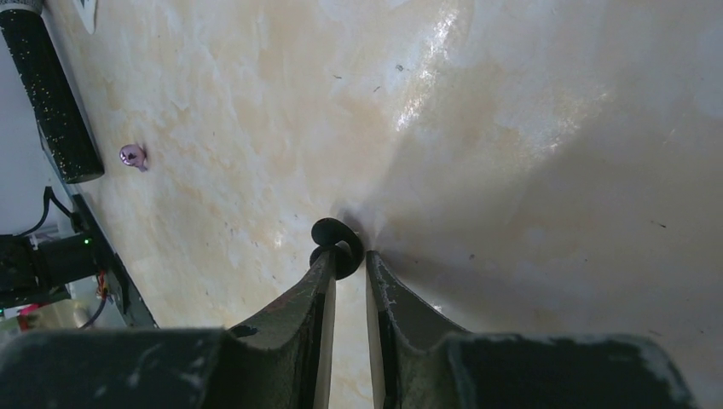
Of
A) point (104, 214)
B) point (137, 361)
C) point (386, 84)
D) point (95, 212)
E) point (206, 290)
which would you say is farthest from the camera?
point (95, 212)

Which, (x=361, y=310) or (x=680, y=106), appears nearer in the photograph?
(x=680, y=106)

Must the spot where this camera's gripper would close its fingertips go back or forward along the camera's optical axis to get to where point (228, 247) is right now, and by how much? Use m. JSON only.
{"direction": "forward", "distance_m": 0.098}

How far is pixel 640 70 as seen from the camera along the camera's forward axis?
0.262 feet

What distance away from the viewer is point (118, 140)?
354 mm

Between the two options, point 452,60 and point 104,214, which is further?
point 104,214

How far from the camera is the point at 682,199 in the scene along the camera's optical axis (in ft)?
0.265

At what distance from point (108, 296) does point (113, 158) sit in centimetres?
29.3

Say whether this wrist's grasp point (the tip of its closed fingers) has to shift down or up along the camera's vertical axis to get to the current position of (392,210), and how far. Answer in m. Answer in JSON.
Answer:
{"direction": "up", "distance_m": 0.019}

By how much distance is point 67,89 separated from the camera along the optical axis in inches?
15.98

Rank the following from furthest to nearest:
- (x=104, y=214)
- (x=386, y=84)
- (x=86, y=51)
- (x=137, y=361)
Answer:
(x=104, y=214) > (x=86, y=51) > (x=386, y=84) > (x=137, y=361)

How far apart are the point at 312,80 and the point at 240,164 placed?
79mm

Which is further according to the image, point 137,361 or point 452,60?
point 452,60

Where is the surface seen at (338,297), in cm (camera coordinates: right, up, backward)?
(-1.1, -4.3, -17.6)

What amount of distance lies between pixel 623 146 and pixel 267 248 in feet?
0.573

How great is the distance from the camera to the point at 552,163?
0.097 meters

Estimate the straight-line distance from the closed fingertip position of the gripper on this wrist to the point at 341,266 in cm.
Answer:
0.7

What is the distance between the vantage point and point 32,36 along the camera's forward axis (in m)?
0.391

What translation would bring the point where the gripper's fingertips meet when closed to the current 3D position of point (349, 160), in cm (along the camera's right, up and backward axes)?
(-0.1, 3.9, 0.1)

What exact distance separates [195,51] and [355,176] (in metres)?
0.136

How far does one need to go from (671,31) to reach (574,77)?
1.9cm

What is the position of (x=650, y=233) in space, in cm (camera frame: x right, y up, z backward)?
(6.8, -0.6, -8.6)

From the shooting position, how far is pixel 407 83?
0.396 ft

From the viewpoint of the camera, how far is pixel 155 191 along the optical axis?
0.317 meters

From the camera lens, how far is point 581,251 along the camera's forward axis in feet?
0.321

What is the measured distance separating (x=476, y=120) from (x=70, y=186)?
0.700 meters

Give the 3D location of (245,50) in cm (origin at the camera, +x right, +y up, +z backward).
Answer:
(-5.6, 7.6, -17.7)
